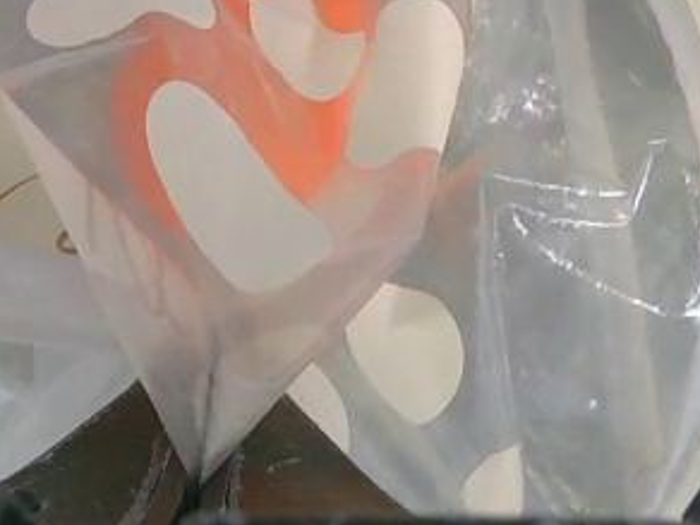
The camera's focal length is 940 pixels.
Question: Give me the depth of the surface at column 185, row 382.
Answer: Looks like 0.110 m.

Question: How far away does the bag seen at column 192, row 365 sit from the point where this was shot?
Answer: 0.117 m from the camera.

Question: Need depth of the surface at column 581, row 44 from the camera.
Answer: Somewhere near 0.316 m.

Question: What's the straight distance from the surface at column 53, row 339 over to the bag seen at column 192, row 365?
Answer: Roughly 0.155 m in a straight line.

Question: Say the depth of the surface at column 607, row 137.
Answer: About 0.335 m.

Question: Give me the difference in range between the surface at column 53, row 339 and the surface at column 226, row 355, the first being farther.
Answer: 0.136 m farther.

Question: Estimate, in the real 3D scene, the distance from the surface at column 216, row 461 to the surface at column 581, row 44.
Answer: About 0.260 m.

